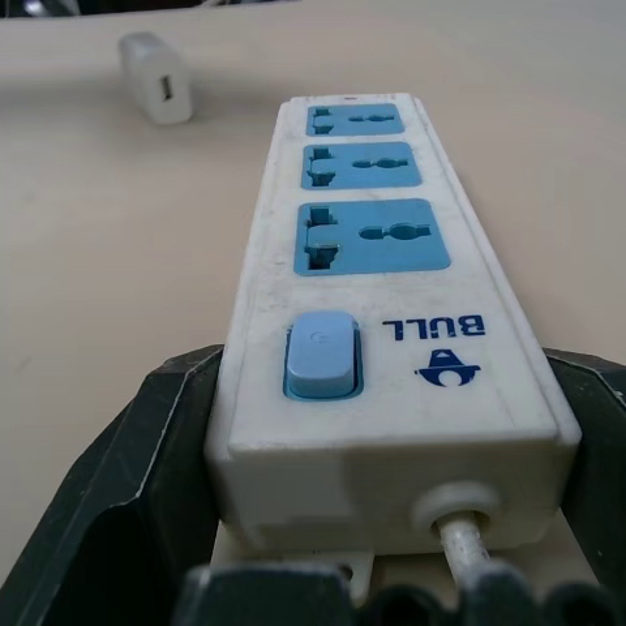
Operator: The small blue switch seen at (322, 338) to the power strip seen at (389, 403), how far?
Robot: That's roughly 1.5cm.
Operator: What's the actual width across the white charger seen at (157, 77)?
Robot: The white charger seen at (157, 77): about 3.4cm.
Operator: The white charger seen at (157, 77), length end to end?
Robot: That's around 4.9cm.
Operator: How wide must the gripper open to fit around the small blue switch seen at (322, 338)?
Robot: roughly 1.0cm
Operator: For the small blue switch seen at (322, 338) and the white charger seen at (157, 77), which is farther from the camera?
Robot: The white charger lies farther out.
